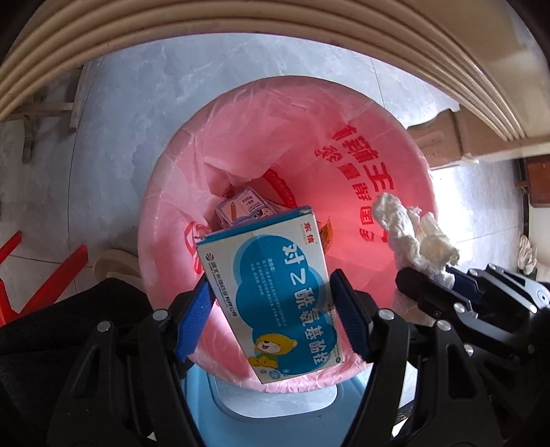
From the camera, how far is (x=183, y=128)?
117 mm

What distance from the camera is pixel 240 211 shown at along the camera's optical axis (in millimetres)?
290

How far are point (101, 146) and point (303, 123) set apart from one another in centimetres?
44.2

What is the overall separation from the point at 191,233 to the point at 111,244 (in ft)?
0.990

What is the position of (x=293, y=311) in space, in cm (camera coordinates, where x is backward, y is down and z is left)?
(-10.5, 4.8, -1.0)

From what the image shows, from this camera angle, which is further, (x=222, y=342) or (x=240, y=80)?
(x=240, y=80)

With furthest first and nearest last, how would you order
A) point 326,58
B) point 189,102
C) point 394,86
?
point 394,86, point 326,58, point 189,102

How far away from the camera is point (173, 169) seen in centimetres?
11.8

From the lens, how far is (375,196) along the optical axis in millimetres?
235

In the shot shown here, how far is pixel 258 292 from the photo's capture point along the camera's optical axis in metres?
0.103

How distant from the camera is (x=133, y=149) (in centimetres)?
34.8

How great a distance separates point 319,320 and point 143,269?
0.110m

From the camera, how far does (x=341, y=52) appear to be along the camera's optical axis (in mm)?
448

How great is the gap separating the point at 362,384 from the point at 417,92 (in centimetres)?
86.4

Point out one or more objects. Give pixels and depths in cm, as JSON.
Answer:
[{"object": "pink bag", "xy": [344, 113], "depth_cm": 16.0}, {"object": "blue plastic stool", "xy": [275, 402], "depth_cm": 24.4}, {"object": "tissue", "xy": [413, 234], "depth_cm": 10.7}]

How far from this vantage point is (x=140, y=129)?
349mm

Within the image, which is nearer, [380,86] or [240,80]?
[240,80]

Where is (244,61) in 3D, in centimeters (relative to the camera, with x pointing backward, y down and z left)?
(-39.1, -37.5, 7.3)
